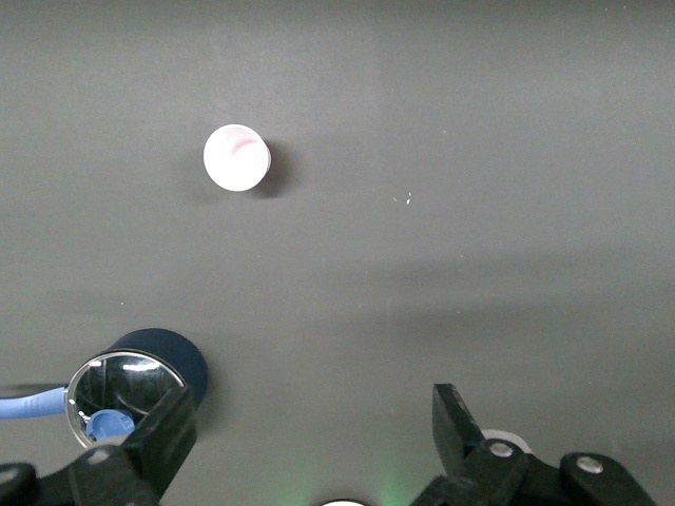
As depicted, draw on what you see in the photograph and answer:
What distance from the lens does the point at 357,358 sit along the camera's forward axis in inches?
24.75

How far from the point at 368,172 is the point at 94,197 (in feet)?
1.274

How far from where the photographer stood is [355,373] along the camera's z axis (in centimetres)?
63.5

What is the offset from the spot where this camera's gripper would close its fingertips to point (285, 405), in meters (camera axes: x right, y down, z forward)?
(-0.078, 0.173, 0.485)

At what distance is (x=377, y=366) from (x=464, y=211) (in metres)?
0.267

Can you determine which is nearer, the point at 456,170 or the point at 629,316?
the point at 456,170

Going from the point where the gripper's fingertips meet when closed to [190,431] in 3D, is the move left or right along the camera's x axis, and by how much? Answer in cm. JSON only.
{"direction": "left", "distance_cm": 4.4}

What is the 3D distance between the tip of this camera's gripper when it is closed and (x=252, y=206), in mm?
448

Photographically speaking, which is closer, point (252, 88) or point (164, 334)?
point (252, 88)

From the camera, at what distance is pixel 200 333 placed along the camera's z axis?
622 mm

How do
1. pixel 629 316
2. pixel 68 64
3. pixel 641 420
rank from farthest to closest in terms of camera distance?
pixel 641 420 → pixel 629 316 → pixel 68 64

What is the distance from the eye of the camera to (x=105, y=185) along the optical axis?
1.869 ft

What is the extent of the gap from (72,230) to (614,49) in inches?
30.59

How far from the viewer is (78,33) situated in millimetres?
524

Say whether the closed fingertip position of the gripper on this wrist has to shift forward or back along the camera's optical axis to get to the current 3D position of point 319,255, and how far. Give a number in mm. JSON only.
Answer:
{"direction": "forward", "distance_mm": 427}

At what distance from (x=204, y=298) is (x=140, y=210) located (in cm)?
15.5

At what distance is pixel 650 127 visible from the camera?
1.785 ft

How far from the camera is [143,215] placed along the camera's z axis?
22.81 inches

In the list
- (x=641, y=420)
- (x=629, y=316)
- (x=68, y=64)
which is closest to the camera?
(x=68, y=64)

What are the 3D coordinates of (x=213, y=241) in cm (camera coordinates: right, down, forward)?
(-18.3, -2.2, 58.8)

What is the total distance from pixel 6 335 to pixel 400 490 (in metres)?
0.676

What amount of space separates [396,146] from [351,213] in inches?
4.32

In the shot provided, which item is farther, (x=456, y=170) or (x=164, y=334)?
(x=164, y=334)

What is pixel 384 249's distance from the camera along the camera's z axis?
1.930 ft

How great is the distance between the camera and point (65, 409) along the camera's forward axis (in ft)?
1.807

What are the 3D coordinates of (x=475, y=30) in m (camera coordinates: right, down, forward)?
(0.171, -0.291, 0.518)

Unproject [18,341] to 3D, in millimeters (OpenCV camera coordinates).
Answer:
(-499, 129, 626)
